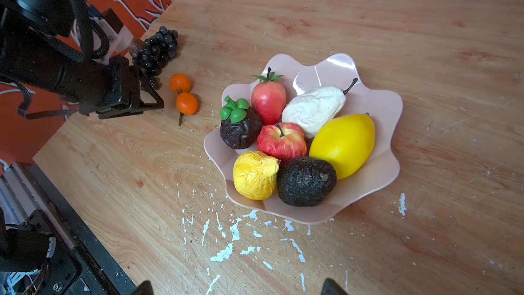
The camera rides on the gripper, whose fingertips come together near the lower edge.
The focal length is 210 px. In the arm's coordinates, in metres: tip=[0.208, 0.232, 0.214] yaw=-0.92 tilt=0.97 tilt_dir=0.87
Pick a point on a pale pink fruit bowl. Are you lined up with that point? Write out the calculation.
Pale pink fruit bowl: pixel (335, 70)
Going straight down, the gripper lands at: (284, 285)
Offset right in the picture ≈ 0.111 m
Offset up in the picture ≈ 0.265 m
Picture right, in the arm's axes = (cos(yaw), sin(yaw)) = (cos(-0.92), sin(-0.92)) = (0.606, -0.796)
Picture up, in the arm's axes = (-sin(yaw), cos(yaw)) = (0.796, 0.606)
Move = offset right · picture right + offset up · picture up = 0.111 · (0.606, -0.796) + 0.265 · (0.796, 0.606) = (0.278, 0.072) m
New position = tip + move = (0.208, 0.232) + (0.278, 0.072) = (0.486, 0.304) m
Length of the move = √(0.278² + 0.072²) = 0.287 m
Lined up (within 0.02 m)? 0.287 ≥ 0.02, so no
